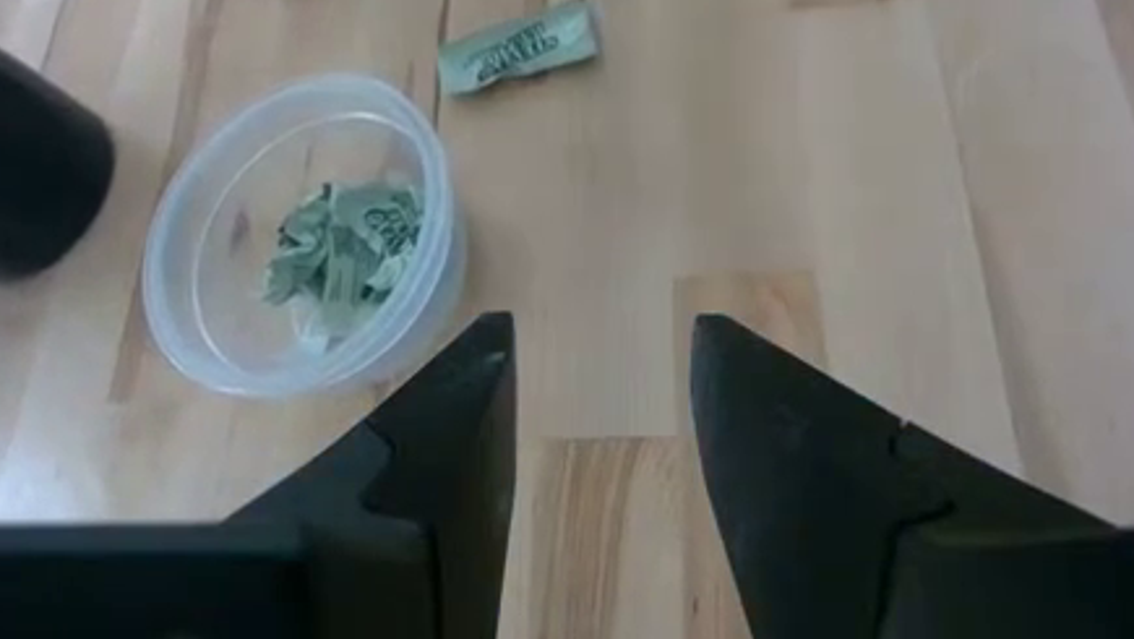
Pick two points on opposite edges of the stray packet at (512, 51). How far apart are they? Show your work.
Physical size ≈ 6.3 cm
Endpoints: (439, 76), (595, 24)
Apparent size = √((595 − 439)² + (76 − 24)²) = 164 px
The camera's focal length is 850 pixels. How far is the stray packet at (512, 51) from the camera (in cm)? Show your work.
Depth = focal length × physical size / apparent size = 850 × 6.3 / 164 = 32.7 cm
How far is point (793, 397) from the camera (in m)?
0.080
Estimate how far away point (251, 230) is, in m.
0.331
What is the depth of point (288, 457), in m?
0.283
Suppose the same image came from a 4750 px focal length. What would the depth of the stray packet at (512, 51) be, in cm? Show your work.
Depth = focal length × physical size / apparent size = 4750 × 6.3 / 164 = 182.5 cm
